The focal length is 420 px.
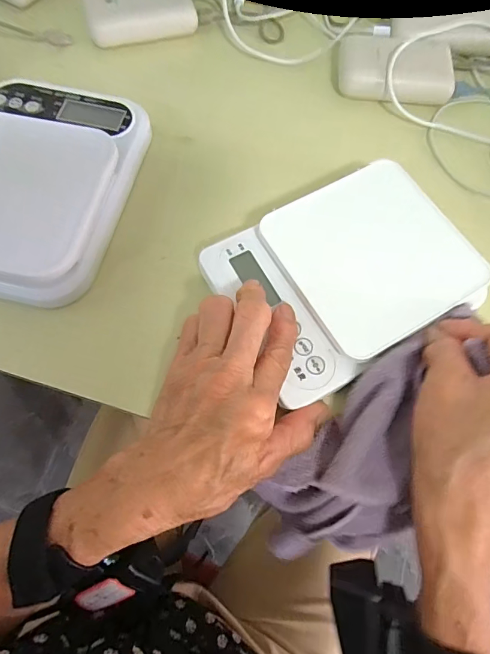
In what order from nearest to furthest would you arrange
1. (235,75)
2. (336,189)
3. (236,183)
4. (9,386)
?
(336,189) → (236,183) → (235,75) → (9,386)

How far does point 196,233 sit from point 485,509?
0.266m

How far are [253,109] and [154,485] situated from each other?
32.8cm

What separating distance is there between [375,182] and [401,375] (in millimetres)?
152

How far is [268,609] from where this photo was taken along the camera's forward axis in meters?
0.463

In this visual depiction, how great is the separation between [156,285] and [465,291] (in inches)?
8.67

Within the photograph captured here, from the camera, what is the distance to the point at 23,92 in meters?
0.362

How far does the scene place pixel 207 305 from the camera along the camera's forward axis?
259 millimetres

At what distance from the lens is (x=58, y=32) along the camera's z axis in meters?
0.415

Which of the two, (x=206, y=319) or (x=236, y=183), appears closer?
(x=206, y=319)

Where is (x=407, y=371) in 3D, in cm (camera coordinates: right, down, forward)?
(10.1, 2.7, 26.3)

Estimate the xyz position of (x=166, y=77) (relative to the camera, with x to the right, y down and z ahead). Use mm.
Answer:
(-75, -237, 402)

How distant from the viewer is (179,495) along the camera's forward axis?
23.3cm

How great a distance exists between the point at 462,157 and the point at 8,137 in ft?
1.245

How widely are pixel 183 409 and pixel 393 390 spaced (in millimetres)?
128

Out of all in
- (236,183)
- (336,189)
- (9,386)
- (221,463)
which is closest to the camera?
(221,463)

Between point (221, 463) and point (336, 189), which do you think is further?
point (336, 189)

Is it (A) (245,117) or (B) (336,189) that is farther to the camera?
(A) (245,117)

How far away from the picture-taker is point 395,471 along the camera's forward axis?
0.254 metres

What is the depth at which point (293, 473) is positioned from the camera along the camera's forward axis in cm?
26.9

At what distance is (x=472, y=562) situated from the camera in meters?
0.212

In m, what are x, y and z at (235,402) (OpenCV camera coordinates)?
(-0.005, 0.041, 0.229)

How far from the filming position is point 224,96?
39.0cm
